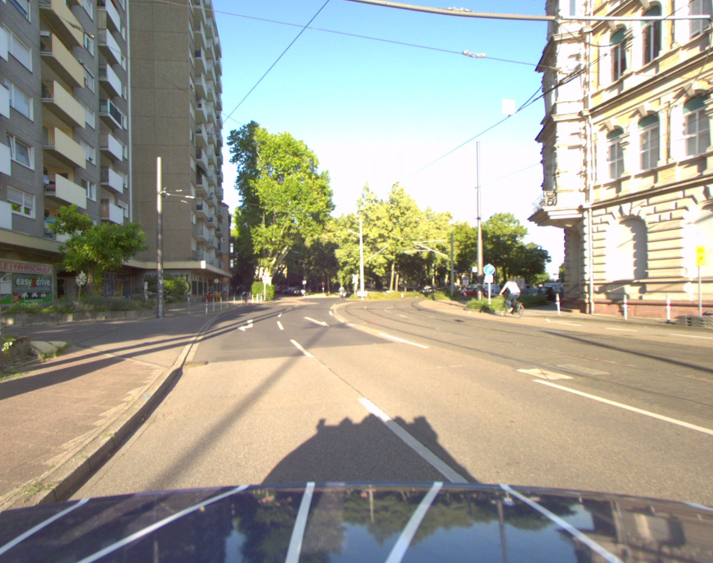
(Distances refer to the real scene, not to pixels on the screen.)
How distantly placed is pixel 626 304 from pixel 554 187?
756 cm

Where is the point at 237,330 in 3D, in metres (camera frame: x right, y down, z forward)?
(-5.00, 2.02, 14.86)

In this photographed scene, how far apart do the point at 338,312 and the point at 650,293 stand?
583 inches

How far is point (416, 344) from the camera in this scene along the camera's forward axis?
10.8m

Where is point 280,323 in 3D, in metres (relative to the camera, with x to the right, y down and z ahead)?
(-3.67, 1.98, 17.10)

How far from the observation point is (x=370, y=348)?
1042 centimetres

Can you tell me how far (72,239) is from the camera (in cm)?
1904

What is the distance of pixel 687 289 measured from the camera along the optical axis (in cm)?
1518

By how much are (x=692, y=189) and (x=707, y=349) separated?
7526 mm

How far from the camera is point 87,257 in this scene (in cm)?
1720

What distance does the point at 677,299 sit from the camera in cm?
1546

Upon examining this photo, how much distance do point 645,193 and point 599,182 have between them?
2386 millimetres

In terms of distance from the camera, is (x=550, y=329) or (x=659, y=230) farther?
(x=659, y=230)

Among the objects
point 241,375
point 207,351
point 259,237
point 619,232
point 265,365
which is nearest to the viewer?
point 241,375

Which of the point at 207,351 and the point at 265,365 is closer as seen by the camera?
the point at 265,365

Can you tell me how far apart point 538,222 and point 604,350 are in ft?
41.5

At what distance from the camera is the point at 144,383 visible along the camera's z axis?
241 inches

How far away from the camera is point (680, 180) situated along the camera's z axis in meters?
15.6

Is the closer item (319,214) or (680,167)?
(680,167)

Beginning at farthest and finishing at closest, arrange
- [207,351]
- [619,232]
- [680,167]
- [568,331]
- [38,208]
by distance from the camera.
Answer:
[38,208] > [619,232] > [680,167] > [568,331] > [207,351]

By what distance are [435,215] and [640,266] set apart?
2467 inches

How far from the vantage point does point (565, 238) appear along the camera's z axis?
21.5 meters

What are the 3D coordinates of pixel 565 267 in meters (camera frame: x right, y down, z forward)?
(10.73, -0.71, 21.42)
